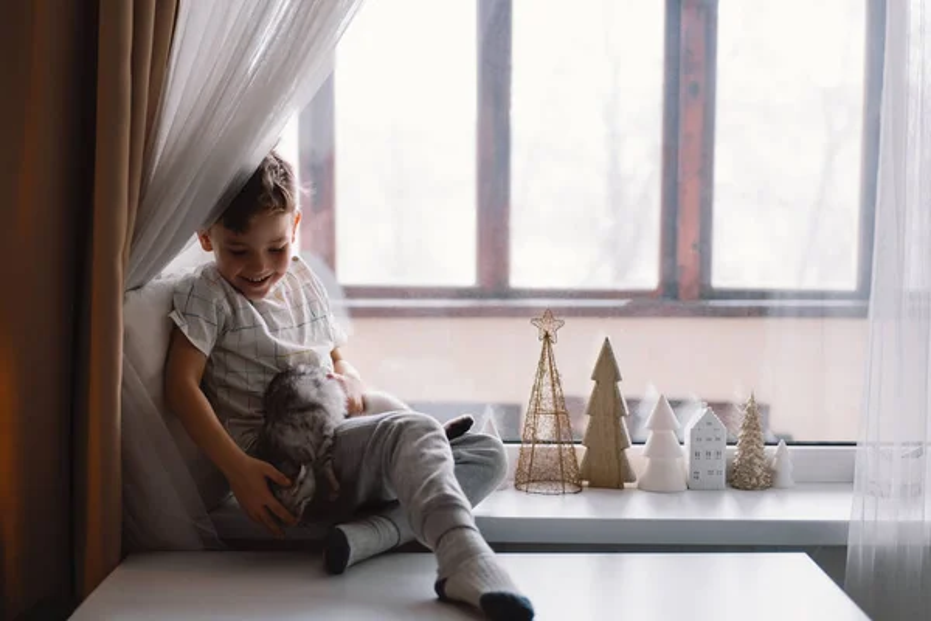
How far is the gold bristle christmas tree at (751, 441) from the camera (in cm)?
186.0
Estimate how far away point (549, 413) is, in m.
1.841
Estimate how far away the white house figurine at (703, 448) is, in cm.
186.0
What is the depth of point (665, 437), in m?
1.847
